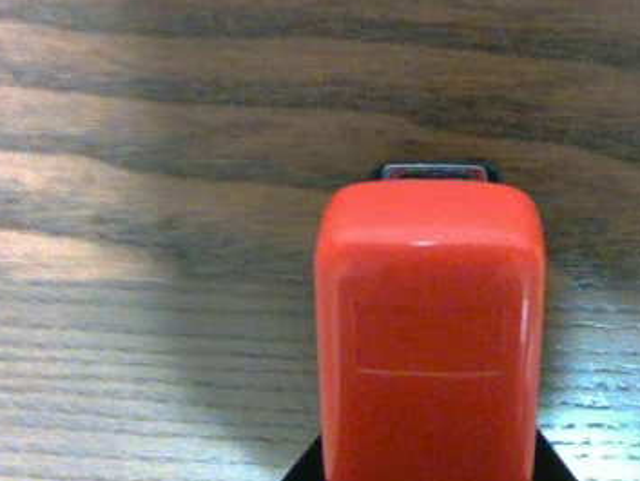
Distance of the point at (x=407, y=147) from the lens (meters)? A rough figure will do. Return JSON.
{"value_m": 0.08}

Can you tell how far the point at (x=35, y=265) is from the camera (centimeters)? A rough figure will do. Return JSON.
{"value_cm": 10}

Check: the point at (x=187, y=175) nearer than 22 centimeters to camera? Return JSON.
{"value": true}

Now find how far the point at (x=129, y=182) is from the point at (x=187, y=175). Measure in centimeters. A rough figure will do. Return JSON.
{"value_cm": 1}

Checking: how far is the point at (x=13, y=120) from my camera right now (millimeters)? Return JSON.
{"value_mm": 97}

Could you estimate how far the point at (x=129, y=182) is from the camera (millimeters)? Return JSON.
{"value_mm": 95}

